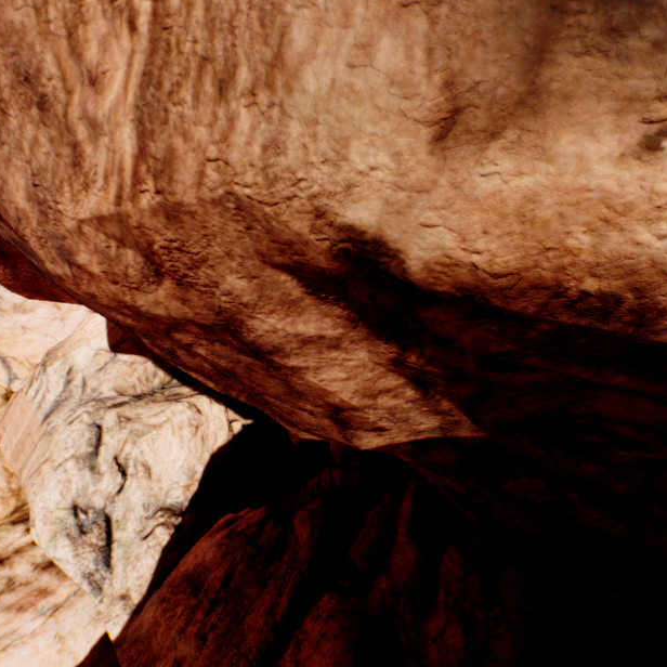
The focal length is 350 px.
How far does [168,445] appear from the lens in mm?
12060

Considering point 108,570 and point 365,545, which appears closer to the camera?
point 365,545

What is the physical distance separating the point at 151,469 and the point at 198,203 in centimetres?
1220

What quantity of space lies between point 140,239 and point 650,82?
3116 mm

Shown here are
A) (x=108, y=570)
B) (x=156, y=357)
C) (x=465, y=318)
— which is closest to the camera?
(x=465, y=318)

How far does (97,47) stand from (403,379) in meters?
3.64

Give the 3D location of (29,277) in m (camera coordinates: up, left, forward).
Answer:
(0.85, 4.66, 5.32)

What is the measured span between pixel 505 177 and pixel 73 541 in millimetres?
13126

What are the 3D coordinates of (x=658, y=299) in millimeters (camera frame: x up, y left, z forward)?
(159, -1523, 1623)

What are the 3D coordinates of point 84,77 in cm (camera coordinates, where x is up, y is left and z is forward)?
(185, 180, 253)

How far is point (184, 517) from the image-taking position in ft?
37.7

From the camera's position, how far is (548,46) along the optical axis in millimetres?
1561

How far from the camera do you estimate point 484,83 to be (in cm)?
160

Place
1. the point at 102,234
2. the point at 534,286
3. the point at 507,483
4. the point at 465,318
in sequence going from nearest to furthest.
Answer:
the point at 534,286, the point at 465,318, the point at 102,234, the point at 507,483

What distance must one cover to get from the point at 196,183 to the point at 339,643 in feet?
26.6

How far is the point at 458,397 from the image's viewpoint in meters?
3.77

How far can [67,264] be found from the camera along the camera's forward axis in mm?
3381

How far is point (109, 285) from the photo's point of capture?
333cm

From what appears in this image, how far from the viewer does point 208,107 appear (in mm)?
2124

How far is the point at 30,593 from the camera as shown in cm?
989

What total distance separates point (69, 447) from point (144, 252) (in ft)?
36.0

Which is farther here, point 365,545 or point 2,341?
point 2,341

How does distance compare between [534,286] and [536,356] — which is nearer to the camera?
[534,286]
